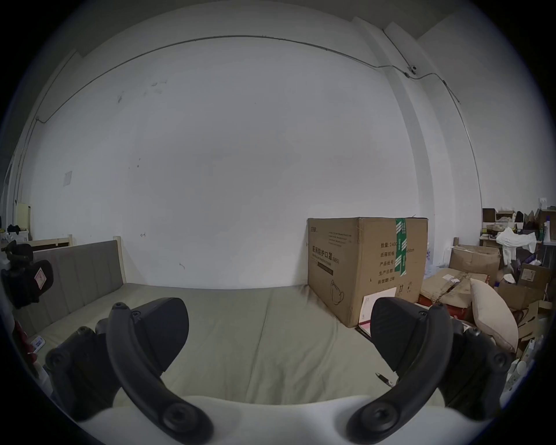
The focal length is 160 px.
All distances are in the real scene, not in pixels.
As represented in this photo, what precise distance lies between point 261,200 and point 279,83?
1102mm

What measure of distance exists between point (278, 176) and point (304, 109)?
2.200 ft

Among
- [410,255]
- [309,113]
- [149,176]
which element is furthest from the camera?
[309,113]

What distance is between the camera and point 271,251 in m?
1.150

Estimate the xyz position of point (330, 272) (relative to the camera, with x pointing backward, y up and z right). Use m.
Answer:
(-0.823, -0.263, 0.280)

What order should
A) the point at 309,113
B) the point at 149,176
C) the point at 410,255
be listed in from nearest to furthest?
the point at 410,255
the point at 149,176
the point at 309,113

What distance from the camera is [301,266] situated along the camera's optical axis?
1191 millimetres

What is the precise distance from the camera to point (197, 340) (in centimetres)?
49.7

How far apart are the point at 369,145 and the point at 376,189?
1.387ft

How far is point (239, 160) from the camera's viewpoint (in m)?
1.101

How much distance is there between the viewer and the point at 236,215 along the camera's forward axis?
43.50 inches

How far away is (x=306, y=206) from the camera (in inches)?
46.66

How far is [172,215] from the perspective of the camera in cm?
102.4

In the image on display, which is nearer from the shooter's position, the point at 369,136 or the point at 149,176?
the point at 149,176

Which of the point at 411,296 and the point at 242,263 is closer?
the point at 411,296

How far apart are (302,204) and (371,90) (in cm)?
167.0

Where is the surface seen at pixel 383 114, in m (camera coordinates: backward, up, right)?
(-1.307, 1.188, 1.167)

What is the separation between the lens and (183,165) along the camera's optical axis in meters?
1.031

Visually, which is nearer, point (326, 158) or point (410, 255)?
point (410, 255)

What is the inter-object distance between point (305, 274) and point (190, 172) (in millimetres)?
1135

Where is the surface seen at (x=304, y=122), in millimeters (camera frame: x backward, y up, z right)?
(-1172, 815, 219)

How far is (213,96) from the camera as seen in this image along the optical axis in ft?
3.429

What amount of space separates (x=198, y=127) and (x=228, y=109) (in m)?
0.277
